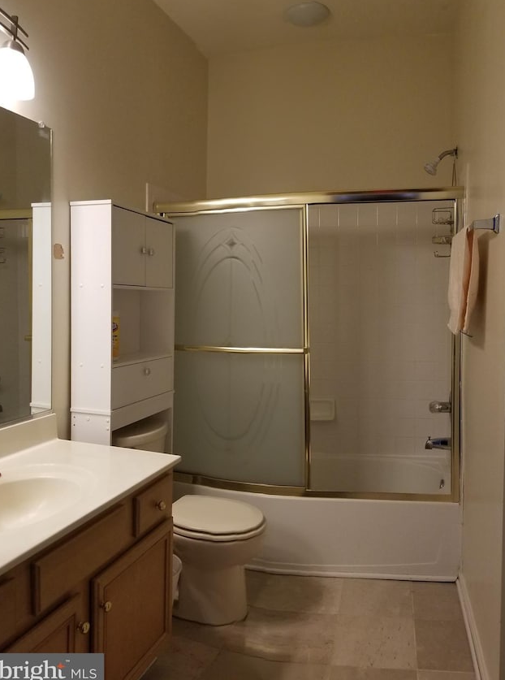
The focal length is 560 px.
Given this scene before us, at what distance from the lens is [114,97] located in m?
2.49

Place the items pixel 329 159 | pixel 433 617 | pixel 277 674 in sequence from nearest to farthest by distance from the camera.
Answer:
pixel 277 674, pixel 433 617, pixel 329 159

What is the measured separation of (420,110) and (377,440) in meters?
2.03

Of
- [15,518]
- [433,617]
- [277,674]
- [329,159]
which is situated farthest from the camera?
[329,159]

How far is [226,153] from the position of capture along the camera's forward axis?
11.8ft

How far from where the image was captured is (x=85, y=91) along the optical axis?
2266mm

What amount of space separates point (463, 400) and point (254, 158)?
197 centimetres

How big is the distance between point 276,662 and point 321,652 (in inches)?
7.2

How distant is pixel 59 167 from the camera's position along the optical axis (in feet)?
6.96

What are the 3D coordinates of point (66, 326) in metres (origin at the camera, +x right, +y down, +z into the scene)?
(-0.72, -0.05, 2.18)

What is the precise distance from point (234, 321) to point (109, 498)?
4.88 ft

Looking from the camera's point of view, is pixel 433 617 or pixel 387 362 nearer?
pixel 433 617

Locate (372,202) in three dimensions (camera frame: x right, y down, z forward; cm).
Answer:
(57, -65, 266)

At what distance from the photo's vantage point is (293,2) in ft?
9.55

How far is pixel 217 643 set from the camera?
2.15 meters

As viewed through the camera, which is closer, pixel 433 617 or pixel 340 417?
pixel 433 617

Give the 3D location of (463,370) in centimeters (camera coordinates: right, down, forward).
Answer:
(97, 14, 258)

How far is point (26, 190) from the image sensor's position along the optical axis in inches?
76.6

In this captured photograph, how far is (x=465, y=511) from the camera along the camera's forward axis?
250cm

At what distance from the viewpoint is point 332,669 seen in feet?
6.62

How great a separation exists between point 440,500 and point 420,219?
1.71 meters

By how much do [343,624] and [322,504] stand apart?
22.1 inches

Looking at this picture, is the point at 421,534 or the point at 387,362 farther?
the point at 387,362
